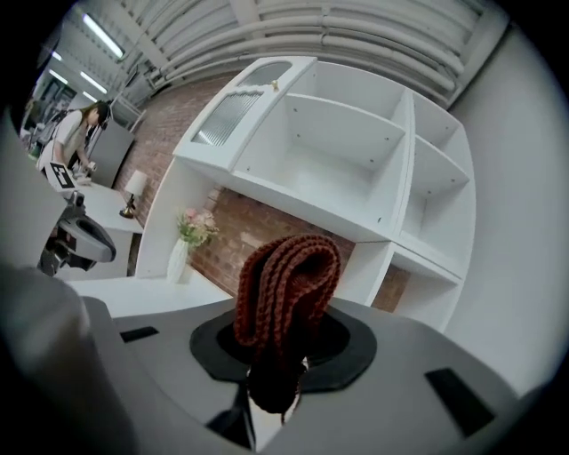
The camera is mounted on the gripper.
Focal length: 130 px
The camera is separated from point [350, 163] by 512 millimetres.
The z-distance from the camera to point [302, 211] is 372 millimetres.
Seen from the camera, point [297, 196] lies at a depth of 282 millimetres.
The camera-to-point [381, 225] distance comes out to 279 millimetres.
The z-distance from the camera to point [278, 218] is 605 millimetres.
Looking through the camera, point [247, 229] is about 623 millimetres away.
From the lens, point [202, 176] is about 528 millimetres away.
